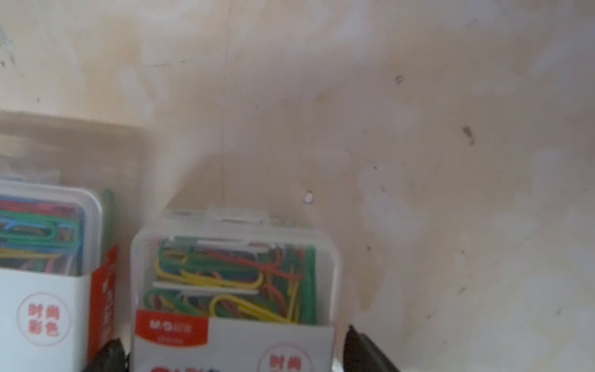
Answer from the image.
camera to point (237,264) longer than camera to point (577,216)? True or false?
false

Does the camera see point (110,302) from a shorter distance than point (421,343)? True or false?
true

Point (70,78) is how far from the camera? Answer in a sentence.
The estimated depth of point (70,78) from the camera is 89 millimetres.

